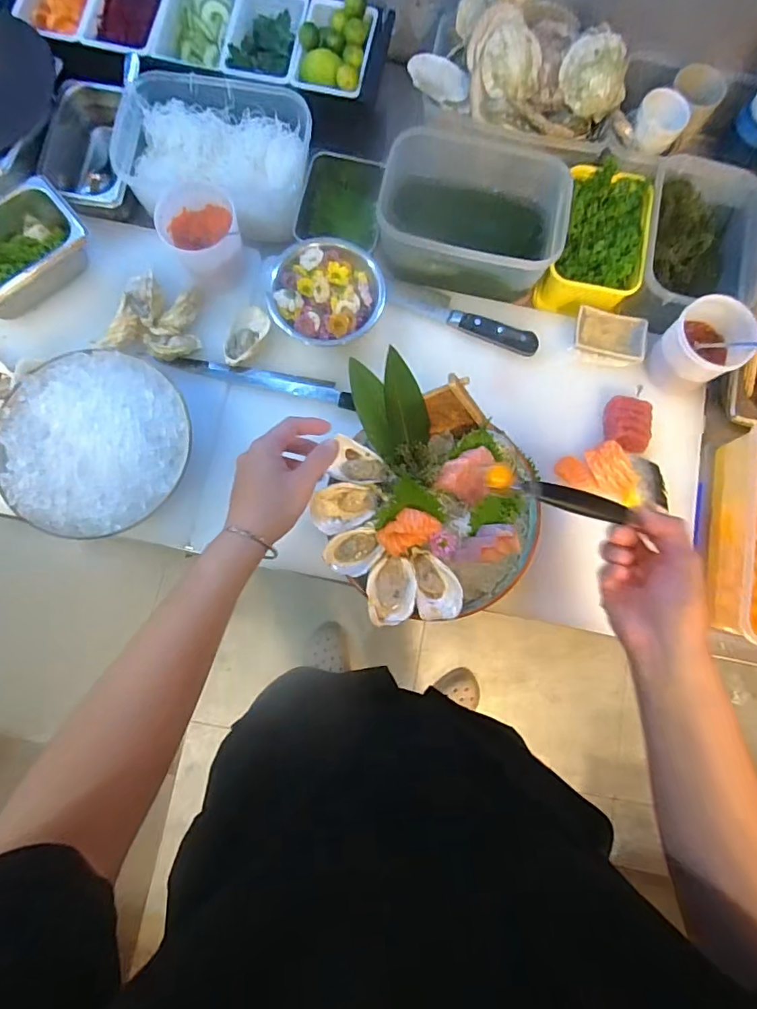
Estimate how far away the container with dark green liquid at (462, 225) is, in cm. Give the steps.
Endpoints: (378, 197), (567, 233)
Real size ≈ 25.0 cm
Size in the image = √((567 - 378)² + (233 - 197)²) = 192 px
Focal length ≈ 510 px
Distance from the camera = focal length × real size / size in the image = 510 × 25.0 / 192 = 66.4 cm
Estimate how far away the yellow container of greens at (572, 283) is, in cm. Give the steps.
Endpoints: (618, 170), (571, 314)
Real size ≈ 20.0 cm
Size in the image = √((618 - 571)² + (314 - 170)²) = 151 px
Distance from the camera = focal length × real size / size in the image = 510 × 20.0 / 151 = 67.5 cm
